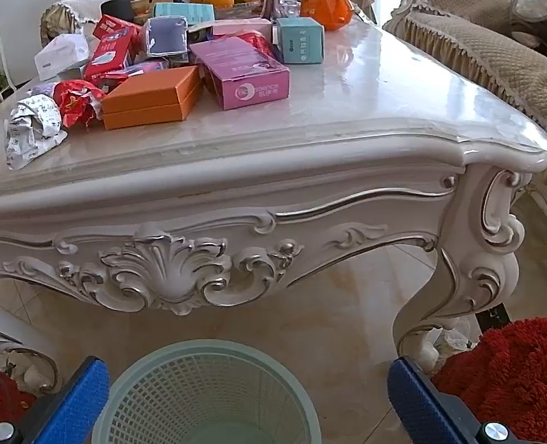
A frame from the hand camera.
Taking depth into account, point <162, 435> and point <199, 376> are 12.6 centimetres apart.
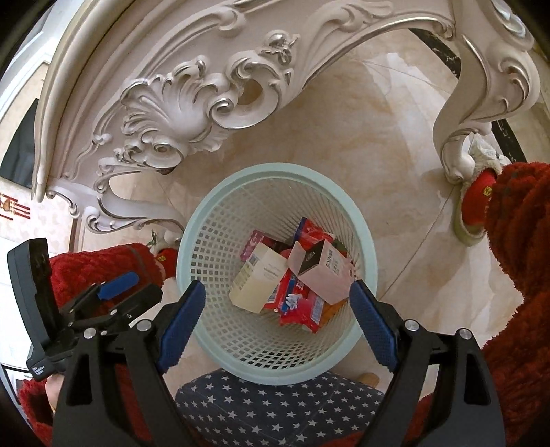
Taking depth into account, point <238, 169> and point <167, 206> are 22.2 centimetres apart.
